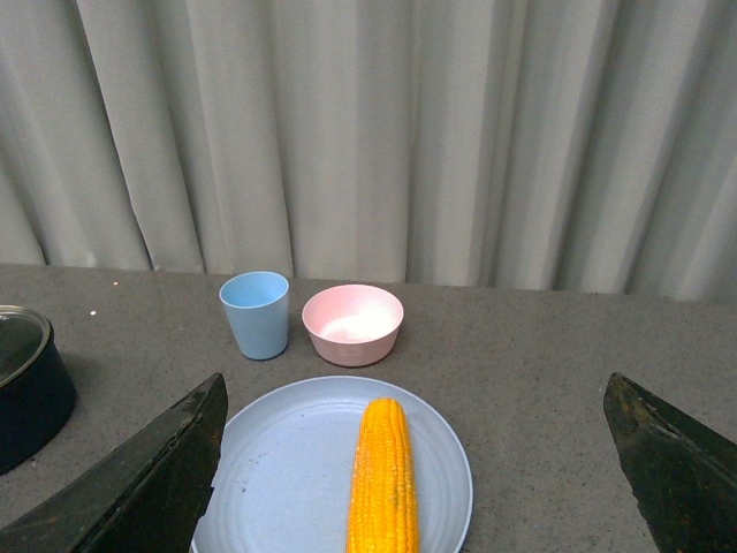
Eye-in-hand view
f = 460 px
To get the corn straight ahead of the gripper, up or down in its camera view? down
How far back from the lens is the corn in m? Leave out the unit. 0.342
